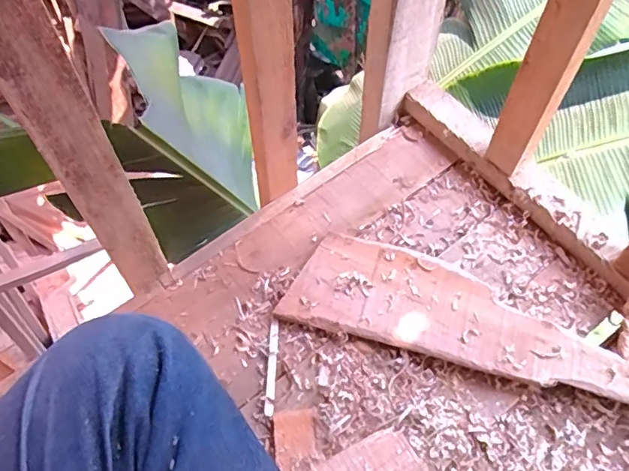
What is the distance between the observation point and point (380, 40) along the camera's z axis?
661 mm

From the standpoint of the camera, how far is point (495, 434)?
54.4 cm

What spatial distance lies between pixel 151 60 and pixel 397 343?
66.9 centimetres

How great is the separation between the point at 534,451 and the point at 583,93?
110.7 cm

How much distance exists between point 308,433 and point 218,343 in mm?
146

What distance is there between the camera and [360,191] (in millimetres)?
707

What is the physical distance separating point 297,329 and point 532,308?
0.272m

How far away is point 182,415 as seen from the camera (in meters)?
0.358

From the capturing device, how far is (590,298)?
620 millimetres

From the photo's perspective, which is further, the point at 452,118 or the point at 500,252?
the point at 452,118

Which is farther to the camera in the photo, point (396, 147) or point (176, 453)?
point (396, 147)

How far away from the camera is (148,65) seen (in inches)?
36.74

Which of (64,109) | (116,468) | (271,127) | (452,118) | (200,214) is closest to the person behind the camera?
(116,468)

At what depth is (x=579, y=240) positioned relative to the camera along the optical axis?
0.627 m

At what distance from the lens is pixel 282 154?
0.650 meters

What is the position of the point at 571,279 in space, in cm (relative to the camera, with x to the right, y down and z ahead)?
(30.5, 5.2, 63.4)

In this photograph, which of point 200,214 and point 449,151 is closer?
point 449,151

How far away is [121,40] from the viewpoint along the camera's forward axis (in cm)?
95.3

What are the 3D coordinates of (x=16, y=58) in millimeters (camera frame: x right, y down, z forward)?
(-205, -122, 369)

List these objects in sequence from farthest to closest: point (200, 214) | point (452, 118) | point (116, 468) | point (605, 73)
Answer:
point (605, 73) → point (200, 214) → point (452, 118) → point (116, 468)

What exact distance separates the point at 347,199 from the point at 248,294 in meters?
0.181

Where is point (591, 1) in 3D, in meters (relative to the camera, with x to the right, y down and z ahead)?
(0.244, -0.206, 0.472)

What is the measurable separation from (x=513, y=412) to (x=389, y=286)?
0.183m
